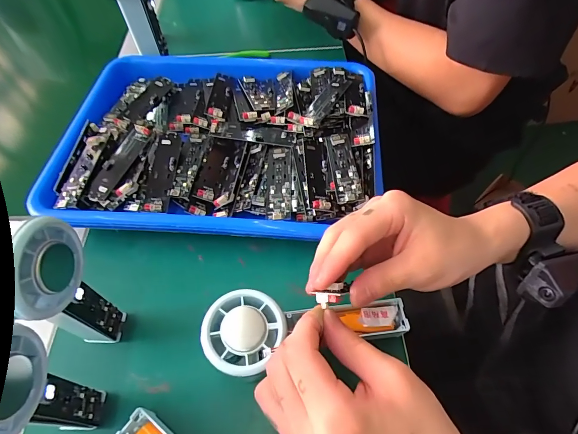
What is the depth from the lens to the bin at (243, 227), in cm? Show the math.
Edges: (42, 168), (384, 189)
Physical size across the line of sight ≈ 37.5 cm
Size in the image = sqrt((384 - 42)^2 + (189 - 168)^2) = 343 px
Focal length ≈ 350 px
Depth = focal length * physical size / size in the image = 350 * 37.5 / 343 = 38.3 cm
